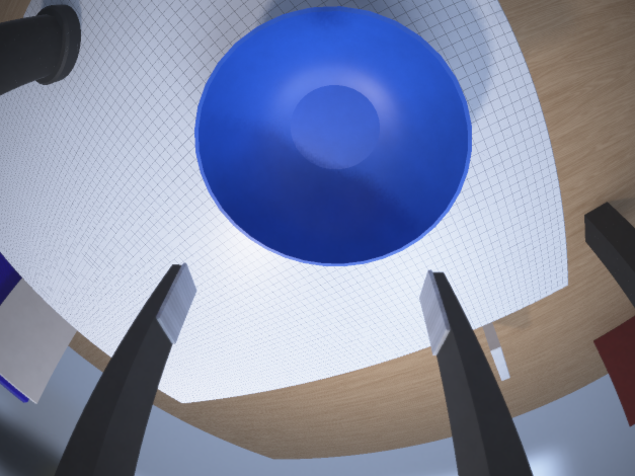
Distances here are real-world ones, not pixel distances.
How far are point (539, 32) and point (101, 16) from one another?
135.1 cm

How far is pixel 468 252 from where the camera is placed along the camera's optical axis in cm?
29.9

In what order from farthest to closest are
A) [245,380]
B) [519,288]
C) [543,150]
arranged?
[245,380], [519,288], [543,150]

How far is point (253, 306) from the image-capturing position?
0.382 m

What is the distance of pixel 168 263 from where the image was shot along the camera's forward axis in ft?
1.155

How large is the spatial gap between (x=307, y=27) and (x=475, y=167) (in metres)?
0.188

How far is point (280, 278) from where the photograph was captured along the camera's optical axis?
34.5cm

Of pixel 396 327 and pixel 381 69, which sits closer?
pixel 381 69

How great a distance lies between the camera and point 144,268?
0.364m

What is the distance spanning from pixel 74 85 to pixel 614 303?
3109 millimetres

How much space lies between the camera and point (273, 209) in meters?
0.247

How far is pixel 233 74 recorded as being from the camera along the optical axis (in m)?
0.172

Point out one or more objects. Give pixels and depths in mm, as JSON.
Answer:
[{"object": "bowl", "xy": [333, 136], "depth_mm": 238}]

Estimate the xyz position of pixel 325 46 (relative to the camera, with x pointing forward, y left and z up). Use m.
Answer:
(0.178, -0.004, 0.134)

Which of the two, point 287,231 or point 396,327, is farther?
point 396,327

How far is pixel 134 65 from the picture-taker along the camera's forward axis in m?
0.209

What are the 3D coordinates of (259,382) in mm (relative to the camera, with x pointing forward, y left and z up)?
(522, 114, -277)

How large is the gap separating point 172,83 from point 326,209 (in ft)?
0.601
